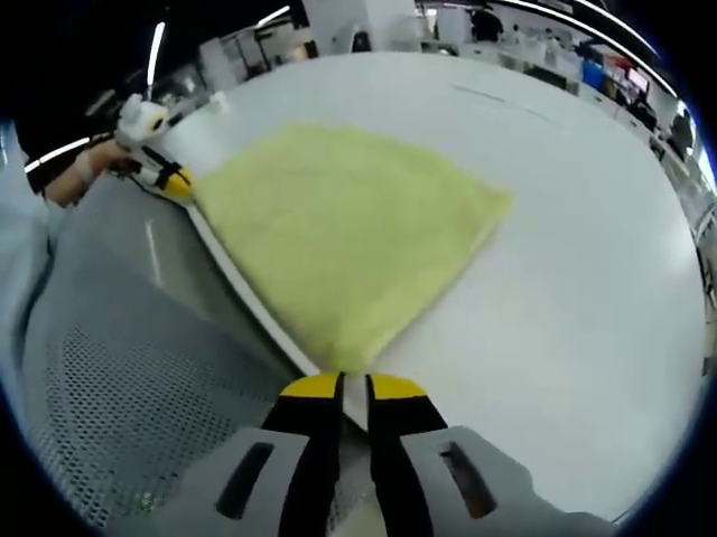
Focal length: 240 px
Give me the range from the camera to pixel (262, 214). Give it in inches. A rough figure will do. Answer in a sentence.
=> Pixel (262, 214) lies at roughly 9 in from the camera.
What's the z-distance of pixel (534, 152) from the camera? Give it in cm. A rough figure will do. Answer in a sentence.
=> Pixel (534, 152) is at a depth of 22 cm.
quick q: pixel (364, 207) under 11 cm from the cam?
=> no
